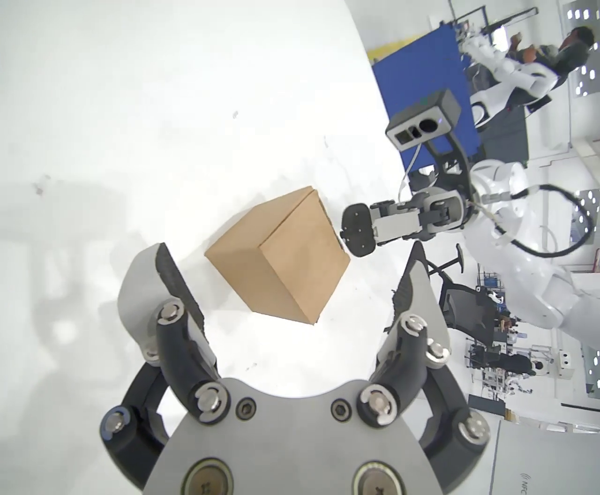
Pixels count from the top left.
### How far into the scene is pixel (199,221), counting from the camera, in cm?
about 19.7 cm

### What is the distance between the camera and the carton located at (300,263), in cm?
about 17.0 cm

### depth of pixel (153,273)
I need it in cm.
about 8.2 cm

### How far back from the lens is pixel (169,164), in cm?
about 18.0 cm

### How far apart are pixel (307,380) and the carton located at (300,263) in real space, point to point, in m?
about 0.197 m

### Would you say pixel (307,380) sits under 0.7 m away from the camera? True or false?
true

